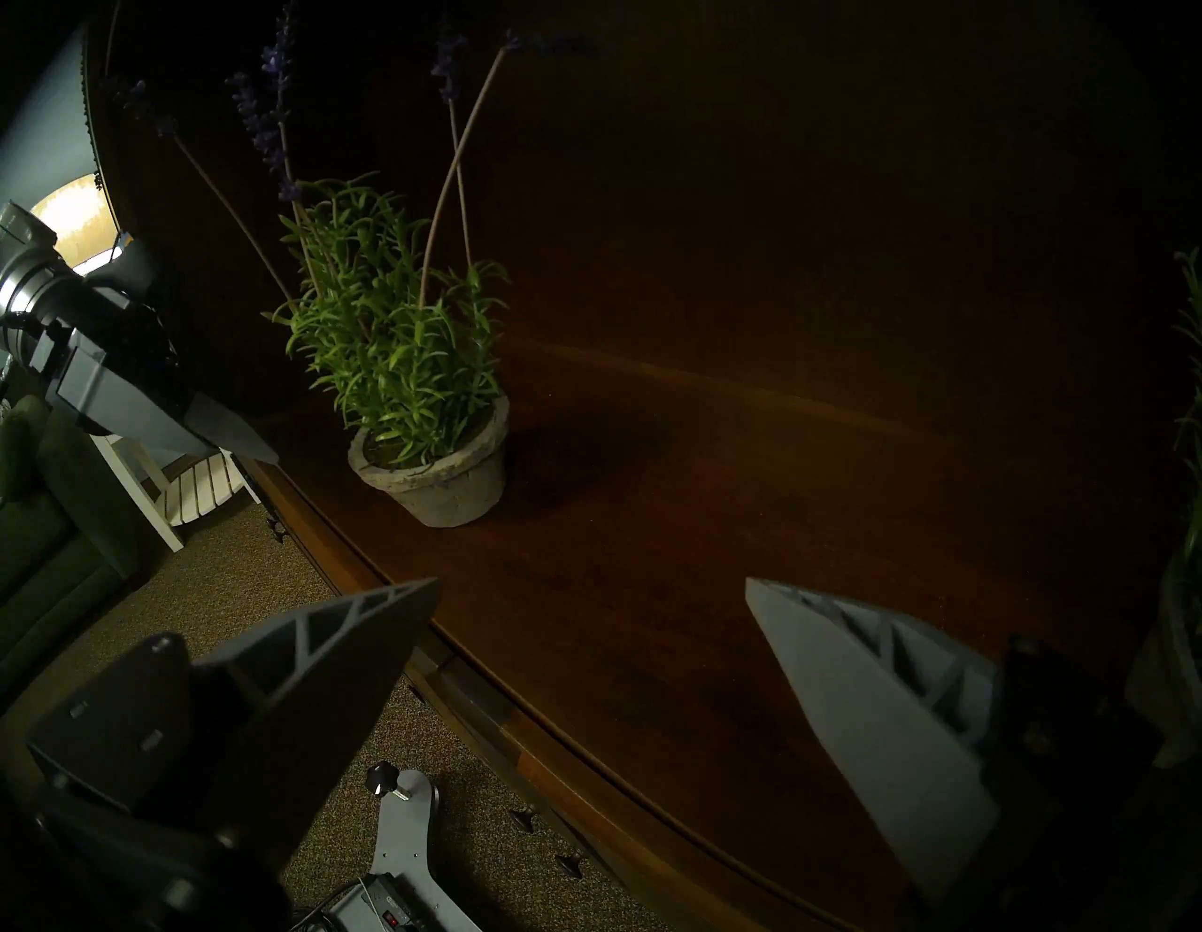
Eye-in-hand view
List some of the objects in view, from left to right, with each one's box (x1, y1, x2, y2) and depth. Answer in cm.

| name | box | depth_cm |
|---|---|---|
| white side table | [92, 435, 259, 551] | 171.9 |
| potted lavender plant | [230, 3, 579, 527] | 20.8 |

